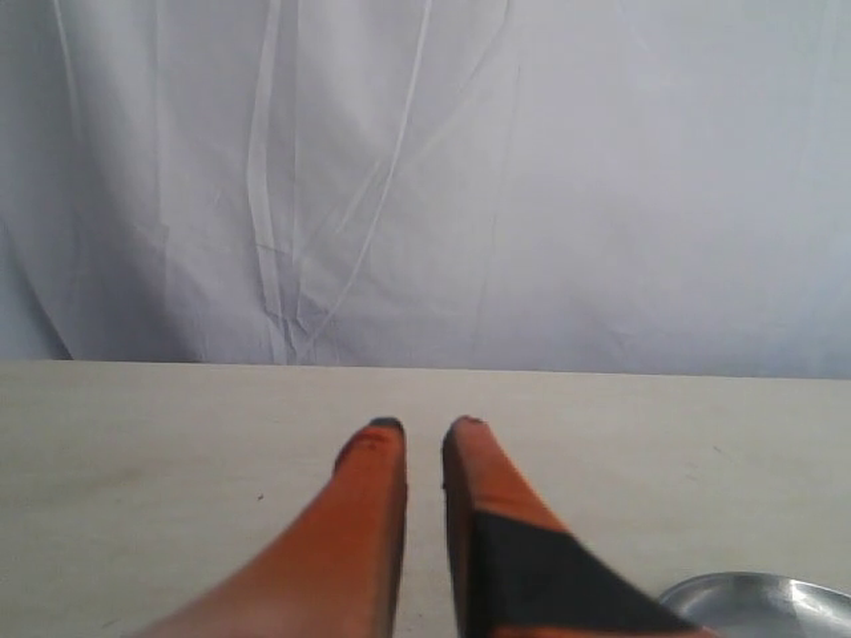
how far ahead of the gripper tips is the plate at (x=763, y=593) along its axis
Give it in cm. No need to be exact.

The plate at (x=763, y=593): 17 cm.

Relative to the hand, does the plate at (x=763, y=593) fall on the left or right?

Easy: right.

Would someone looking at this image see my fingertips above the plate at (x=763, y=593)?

Yes.

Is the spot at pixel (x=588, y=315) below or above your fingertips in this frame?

In the frame, the spot at pixel (x=588, y=315) is above the fingertips.

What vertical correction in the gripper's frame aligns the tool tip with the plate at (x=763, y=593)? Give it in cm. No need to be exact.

Move 20 cm down.

